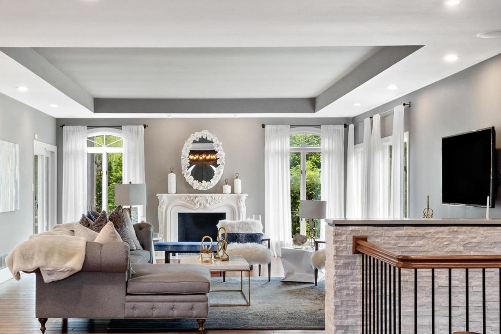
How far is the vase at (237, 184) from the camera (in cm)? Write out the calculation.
Edges: (236, 173), (237, 194)
Actual span ≈ 38.7 cm
Span in pixels = √((237 − 236)² + (194 − 173)²) = 21 px
Focal length ≈ 680 px
Distance = focal length × actual span ÷ span in pixels = 680 × 38.7 ÷ 21 = 1253.1 cm
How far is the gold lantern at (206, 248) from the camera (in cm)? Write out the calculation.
Edges: (207, 235), (205, 263)
Actual span ≈ 33.8 cm
Span in pixels = √((207 − 205)² + (263 − 235)²) = 28 px
Distance = focal length × actual span ÷ span in pixels = 680 × 33.8 ÷ 28 = 820.9 cm
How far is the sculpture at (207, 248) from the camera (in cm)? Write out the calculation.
Edges: (208, 235), (205, 263)
Actual span ≈ 33.5 cm
Span in pixels = √((208 − 205)² + (263 − 235)²) = 28 px
Distance = focal length × actual span ÷ span in pixels = 680 × 33.5 ÷ 28 = 813.6 cm
